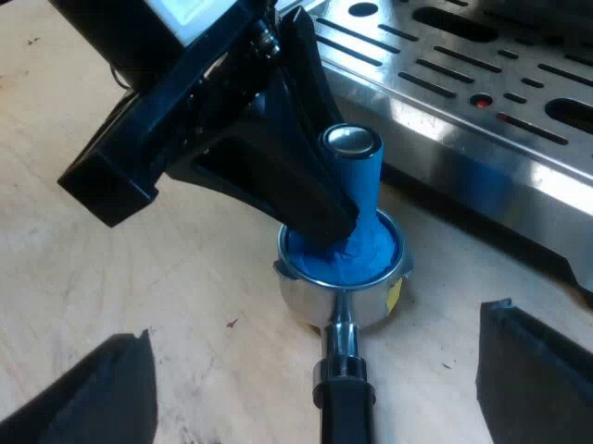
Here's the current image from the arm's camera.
Which would the camera see as farther away: point (457,290) or the metal holder located at (338,297)? Answer: point (457,290)
Checking: how far is point (292,313) from my camera right now? Answer: 282 mm
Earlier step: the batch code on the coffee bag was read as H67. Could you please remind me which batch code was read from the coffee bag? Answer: Batch code H67.
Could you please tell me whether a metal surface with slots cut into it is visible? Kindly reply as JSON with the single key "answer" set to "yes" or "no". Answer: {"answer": "yes"}
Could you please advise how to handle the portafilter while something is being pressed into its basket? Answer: Please keep it level and steady by its handle while pressing straight down.
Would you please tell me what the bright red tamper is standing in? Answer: The tamper is blue, standing in the portafilter.
How far off is point (479,137) from whoever took this picture? Answer: 269 mm
So how much further back is point (119,252) than the blue tamper located at (360,177), then? Answer: 109 mm
